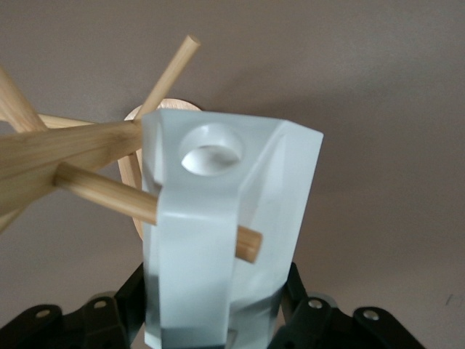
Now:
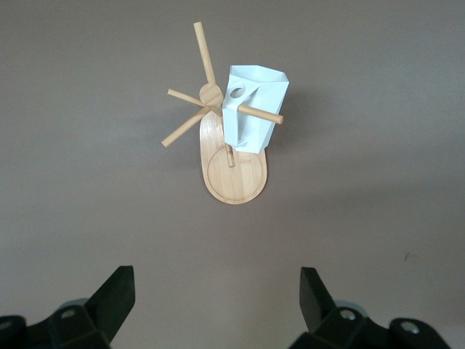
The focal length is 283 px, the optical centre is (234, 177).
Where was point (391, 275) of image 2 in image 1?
[428, 326]
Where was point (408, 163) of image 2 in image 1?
[454, 171]
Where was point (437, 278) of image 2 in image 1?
out of view
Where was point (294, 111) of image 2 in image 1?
[274, 105]
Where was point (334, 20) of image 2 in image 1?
out of view
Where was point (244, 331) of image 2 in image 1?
out of view
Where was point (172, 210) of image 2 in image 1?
[96, 281]
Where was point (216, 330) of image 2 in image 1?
out of view
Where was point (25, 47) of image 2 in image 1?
out of view
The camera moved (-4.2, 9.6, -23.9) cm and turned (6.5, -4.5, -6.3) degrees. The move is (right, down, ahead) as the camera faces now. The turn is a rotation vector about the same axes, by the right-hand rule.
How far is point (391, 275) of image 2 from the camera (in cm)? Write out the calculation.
Same point in image 1: (428, 326)
Lens distortion: small
With the camera's turn undone = (428, 326) rotated by (-6.5, 4.5, 6.3) degrees = (457, 406)
Disparity in y = 406 - 275 = 131 px
Pixels from centre = 406 - 177 = 229 px
Depth = (focal length * move down - pixels from centre * move ahead) / disparity = (283 * 9.6 - 229 * (-23.9)) / 131 = (2716.8 - (-5473.1)) / 131 = 8189.9 / 131 = 62.5 cm
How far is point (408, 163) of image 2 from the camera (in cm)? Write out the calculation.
Same point in image 1: (454, 171)
Lens distortion: small
With the camera's turn undone = (454, 171) rotated by (-6.5, 4.5, 6.3) degrees = (492, 231)
Disparity in x = 492 - 408 = 84 px
Pixels from centre = 492 - 234 = 258 px
Depth = (focal length * move right - pixels from centre * move ahead) / disparity = (283 * (-4.2) - 258 * (-23.9)) / 84 = (-1188.6 - (-6166.2)) / 84 = 4977.6 / 84 = 59.3 cm
